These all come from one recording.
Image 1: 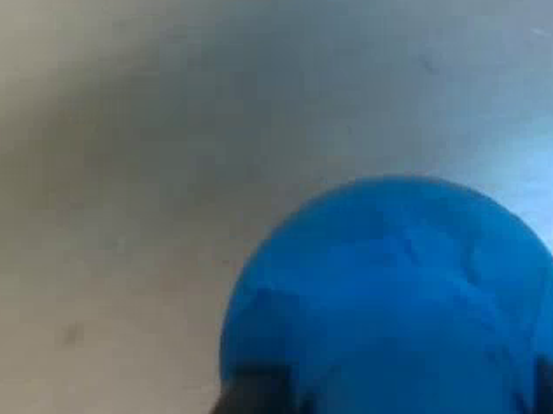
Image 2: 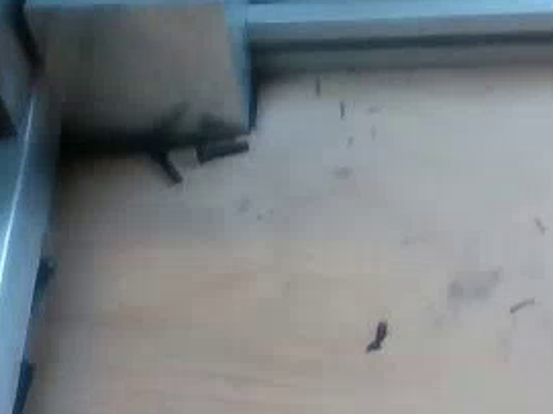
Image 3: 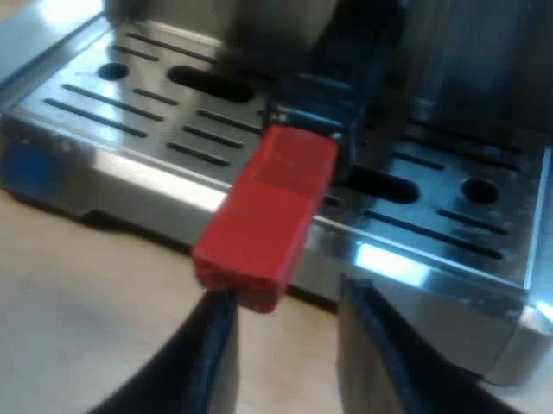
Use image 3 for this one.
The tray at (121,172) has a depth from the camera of 27.6cm.
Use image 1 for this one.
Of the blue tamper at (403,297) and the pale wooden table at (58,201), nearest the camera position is the blue tamper.
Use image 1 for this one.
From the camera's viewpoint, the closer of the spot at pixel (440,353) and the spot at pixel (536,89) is the spot at pixel (440,353).
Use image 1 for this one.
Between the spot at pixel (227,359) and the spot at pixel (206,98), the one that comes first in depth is the spot at pixel (227,359).
